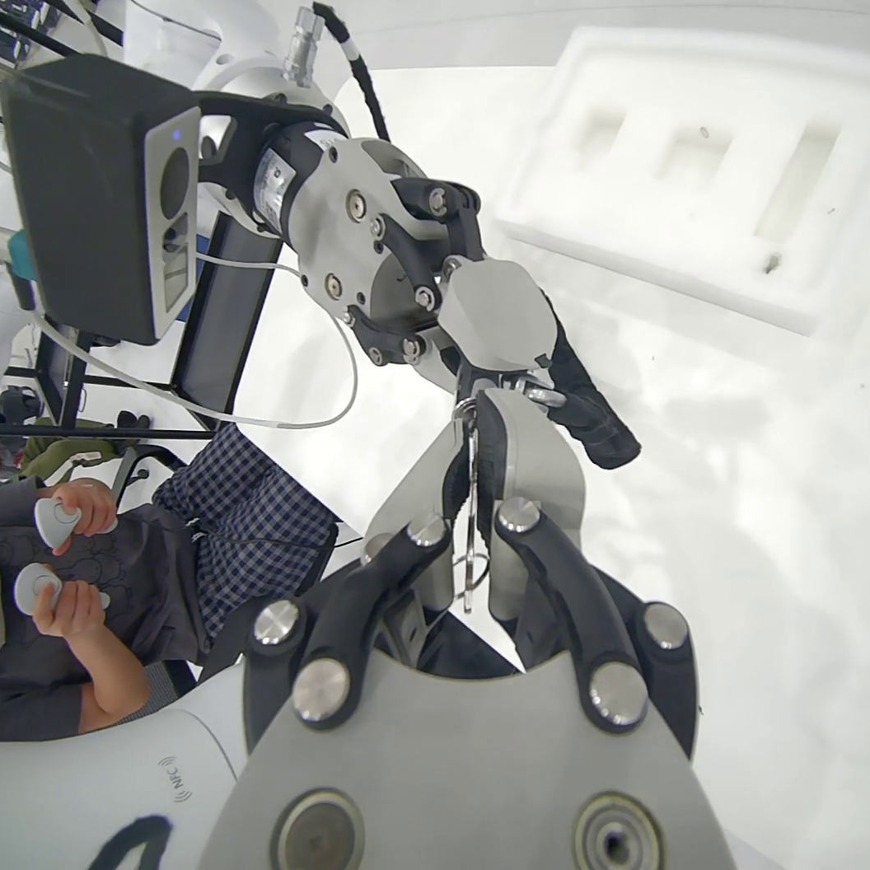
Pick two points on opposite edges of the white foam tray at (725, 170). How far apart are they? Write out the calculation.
Physical size ≈ 20.9 cm
Edges: (668, 287), (751, 35)
Apparent size = √((751 − 668)² + (287 − 35)²) = 265 px
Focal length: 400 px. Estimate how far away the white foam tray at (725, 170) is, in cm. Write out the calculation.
Distance = focal length × physical size ÷ apparent size = 400 × 20.9 ÷ 265 = 31.5 cm
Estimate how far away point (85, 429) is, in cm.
80.4
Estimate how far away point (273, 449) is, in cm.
61.3
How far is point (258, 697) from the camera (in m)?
0.06
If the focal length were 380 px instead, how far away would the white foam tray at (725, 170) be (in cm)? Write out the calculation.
Distance = focal length × physical size ÷ apparent size = 380 × 20.9 ÷ 265 = 30.0 cm
